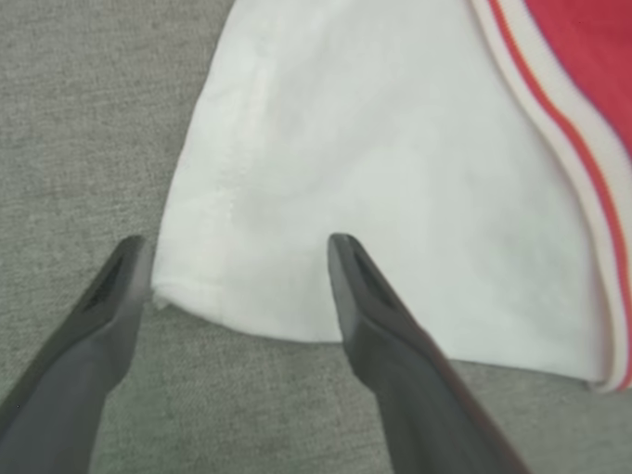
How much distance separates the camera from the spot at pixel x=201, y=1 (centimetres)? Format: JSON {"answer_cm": 13.2}
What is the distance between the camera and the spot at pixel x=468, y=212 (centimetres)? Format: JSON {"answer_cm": 14.1}
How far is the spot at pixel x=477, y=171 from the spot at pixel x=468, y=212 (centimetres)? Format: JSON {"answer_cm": 1.3}
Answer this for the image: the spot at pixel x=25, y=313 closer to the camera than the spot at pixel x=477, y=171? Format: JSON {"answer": true}
